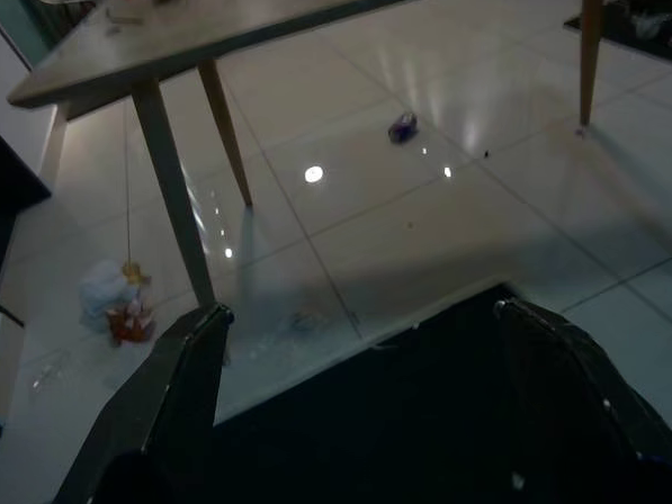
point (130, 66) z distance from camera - 62cm
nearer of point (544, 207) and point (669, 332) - point (669, 332)
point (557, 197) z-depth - 116cm
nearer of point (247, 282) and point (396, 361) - point (396, 361)
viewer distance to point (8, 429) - 109cm
